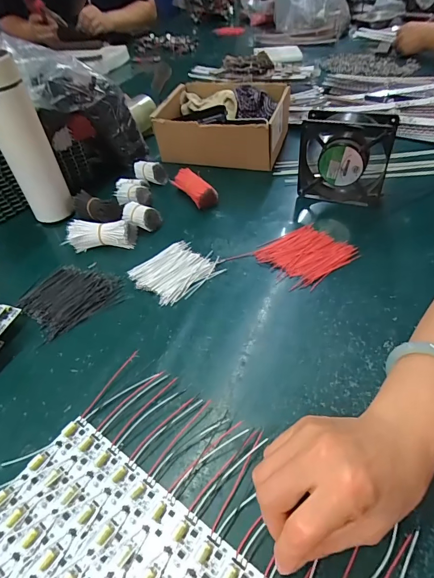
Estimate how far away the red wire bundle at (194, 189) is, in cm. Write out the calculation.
Endpoints: (178, 171), (214, 206)
True size ≈ 8.1 cm
Size in the image = √((214 − 178)² + (206 − 171)²) = 50 px
Focal length ≈ 360 px
Distance = focal length × true size ÷ size in the image = 360 × 8.1 ÷ 50 = 58.3 cm
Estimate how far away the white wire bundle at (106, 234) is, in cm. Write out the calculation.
Endpoints: (66, 236), (137, 236)
True size ≈ 10.2 cm
Size in the image = 137 − 66 = 71 px
Distance = focal length × true size ÷ size in the image = 360 × 10.2 ÷ 71 = 51.7 cm
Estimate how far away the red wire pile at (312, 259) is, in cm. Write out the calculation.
Endpoints: (253, 254), (358, 251)
True size ≈ 13.8 cm
Size in the image = √((358 − 253)² + (254 − 251)²) = 105 px
Distance = focal length × true size ÷ size in the image = 360 × 13.8 ÷ 105 = 47.3 cm
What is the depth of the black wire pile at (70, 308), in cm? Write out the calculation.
Endpoints: (36, 323), (117, 277)
True size ≈ 11.9 cm
Size in the image = √((117 − 36)² + (323 − 277)²) = 93 px
Distance = focal length × true size ÷ size in the image = 360 × 11.9 ÷ 93 = 46.1 cm
